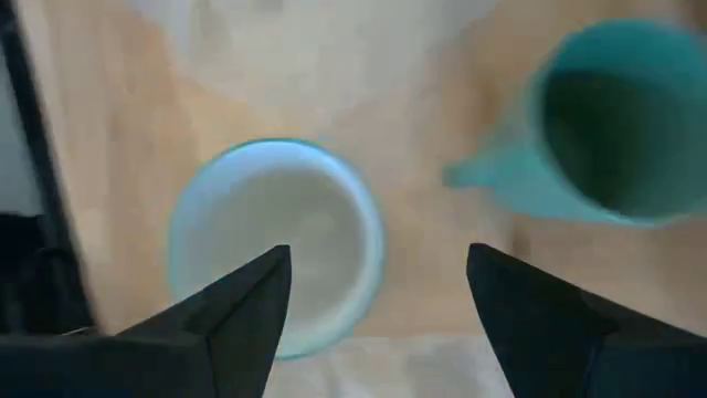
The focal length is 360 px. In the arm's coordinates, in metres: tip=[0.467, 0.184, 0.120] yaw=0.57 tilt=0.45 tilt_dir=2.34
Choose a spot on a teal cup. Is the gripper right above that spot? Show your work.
Teal cup: pixel (592, 154)
Where the gripper would land: (388, 244)
Offset right in the image ≈ 0.131 m
Offset up in the image ≈ 0.058 m
Image right, in the arm's axes = (cos(yaw), sin(yaw)) = (cos(0.57), sin(0.57)) = (0.842, 0.540)
Image up, in the arm's axes = (-sin(yaw), cos(yaw)) = (-0.540, 0.842)
Move = offset right × image right + offset up × image up = 0.131 × (0.842, 0.540) + 0.058 × (-0.540, 0.842) = (0.079, 0.120) m
New position = tip + move = (0.467, 0.184) + (0.079, 0.120) = (0.546, 0.304) m
Distance to move = √(0.079² + 0.120²) = 0.144 m
Lined up (within 0.02 m)? 0.144 ≥ 0.02, so no
